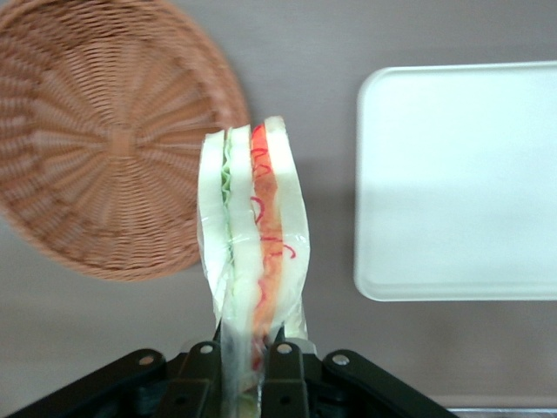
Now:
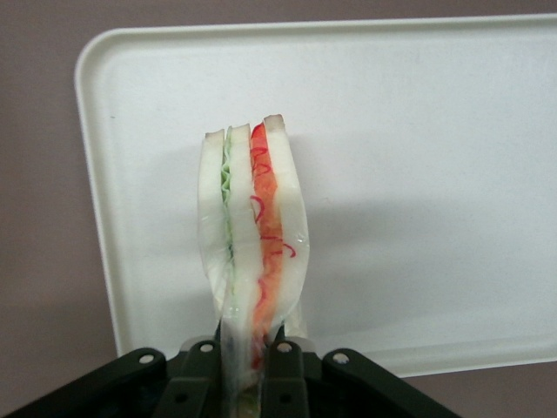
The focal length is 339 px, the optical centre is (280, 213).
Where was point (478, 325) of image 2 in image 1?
out of view
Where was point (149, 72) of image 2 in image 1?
[400, 91]
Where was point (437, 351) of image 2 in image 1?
out of view
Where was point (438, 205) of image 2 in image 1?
out of view
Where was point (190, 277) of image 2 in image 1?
[403, 223]
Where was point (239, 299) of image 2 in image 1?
moved
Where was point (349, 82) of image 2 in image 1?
[532, 99]
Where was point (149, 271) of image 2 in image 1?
[378, 218]
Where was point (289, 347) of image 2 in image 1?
on the gripper
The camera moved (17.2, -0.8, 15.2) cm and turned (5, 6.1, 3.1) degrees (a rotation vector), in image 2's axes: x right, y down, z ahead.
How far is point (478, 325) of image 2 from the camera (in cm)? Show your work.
Match in image 1: out of view, so can't triangulate
Estimated depth ≈ 27.9 cm
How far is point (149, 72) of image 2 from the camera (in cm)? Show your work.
Match in image 1: (400, 91)
Lens distortion: small
With the camera's turn undone = (400, 91) rotated by (-5, -6.1, -3.1) degrees = (353, 122)
Shift in x = 353 - 149 = 204 px
Pixels from centre = 353 - 280 = 73 px
Depth = (focal length · move right - pixels from centre · move ahead) / shift = (339 · 17.2 - 73 · 15.2) / 204 = (5830.8 - 1109.6) / 204 = 4721.2 / 204 = 23.1 cm
